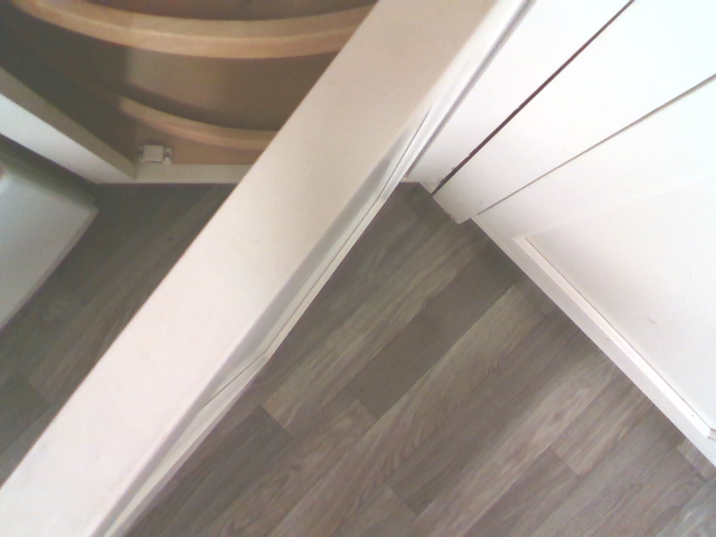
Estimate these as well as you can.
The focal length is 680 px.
Give the 3D distance separating the point at column 330, row 455 and the gray wood-look floor @ column 446, row 392. Tell me briefly.

Best guess: 7.0 in.

Estimate depth: the gray wood-look floor @ column 446, row 392. Answer in a sentence.

The camera is 36.0 in from the gray wood-look floor @ column 446, row 392.

Could you figure out which of the point at column 483, row 316 and the point at column 44, row 234 is farther away? Answer in a sentence.

The point at column 483, row 316 is farther.

When you look at this picture and think about how far things are from the camera, which would you say is nearer, the point at column 342, row 100 or the point at column 543, row 487? Tell me briefly.

Going with the point at column 342, row 100.

Distance, the point at column 666, row 482 to the point at column 543, row 487? Answer in a sentence.

I get 6.6 in.

Can you tell how far the point at column 666, row 482 is from the camera? Tell me briefly.

Approximately 36.3 in.

